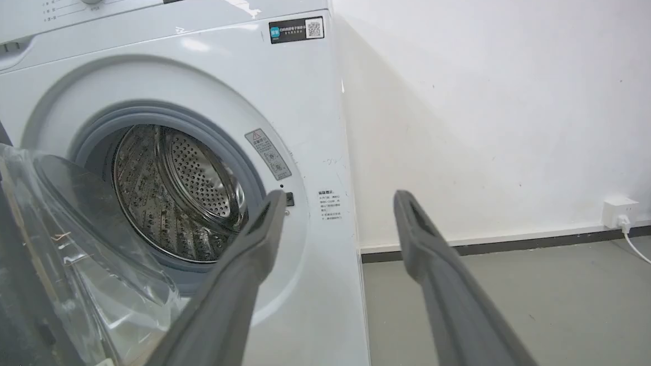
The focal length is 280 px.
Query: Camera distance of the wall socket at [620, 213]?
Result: 85.5cm
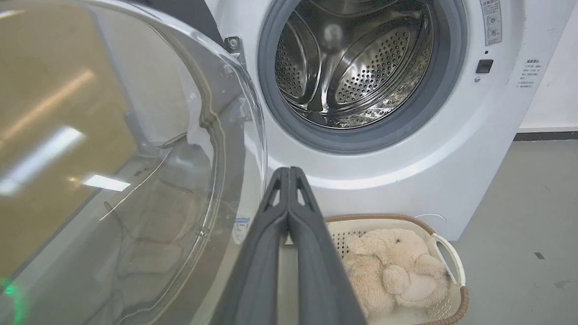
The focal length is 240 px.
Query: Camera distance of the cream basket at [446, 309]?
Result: 42.6cm
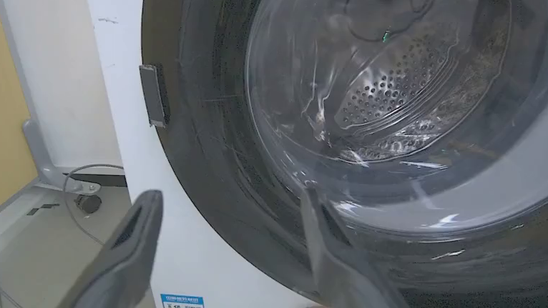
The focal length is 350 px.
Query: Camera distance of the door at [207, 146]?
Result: 37.7cm
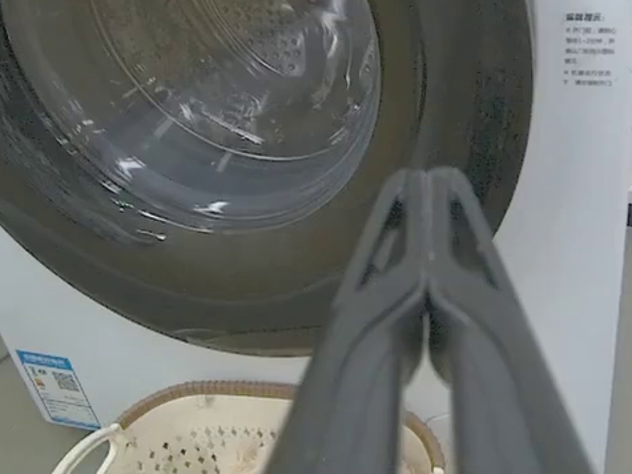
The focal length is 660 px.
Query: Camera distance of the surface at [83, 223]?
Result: 57.0cm
